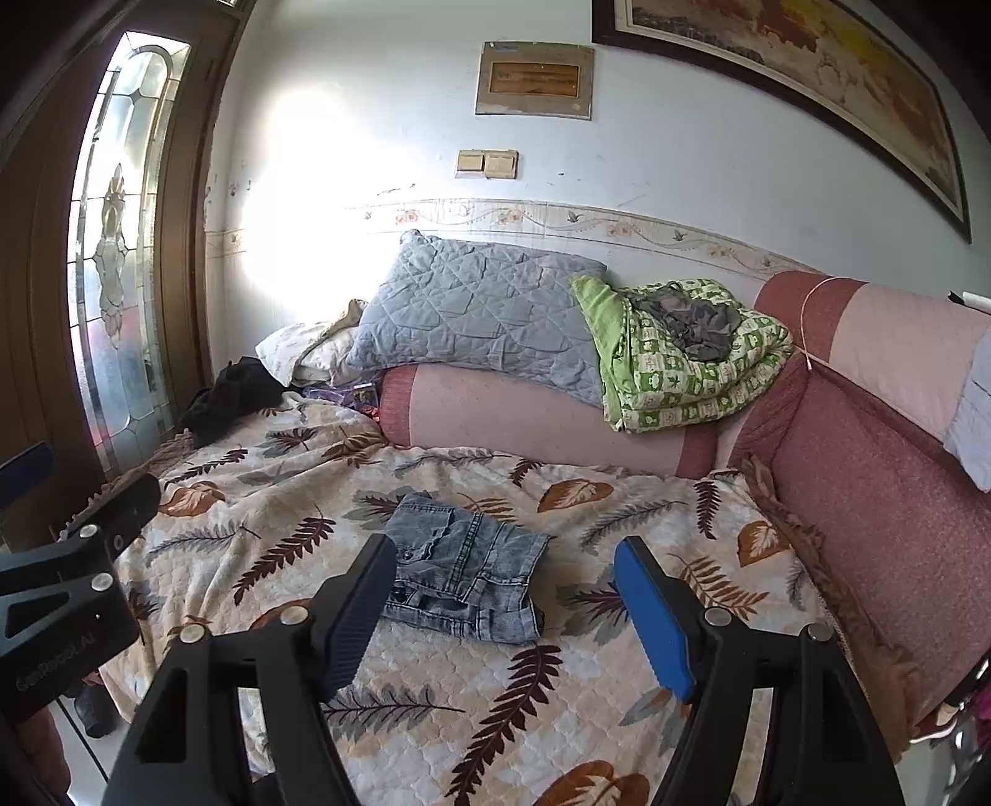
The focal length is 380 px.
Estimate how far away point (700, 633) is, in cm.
7.2
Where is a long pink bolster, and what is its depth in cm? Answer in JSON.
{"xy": [545, 428], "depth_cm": 81.2}
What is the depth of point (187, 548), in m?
0.428
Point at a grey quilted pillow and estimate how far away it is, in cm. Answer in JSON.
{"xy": [477, 310], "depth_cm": 78.8}
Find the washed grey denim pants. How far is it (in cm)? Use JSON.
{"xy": [465, 577], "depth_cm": 43.9}
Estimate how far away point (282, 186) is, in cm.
91.1
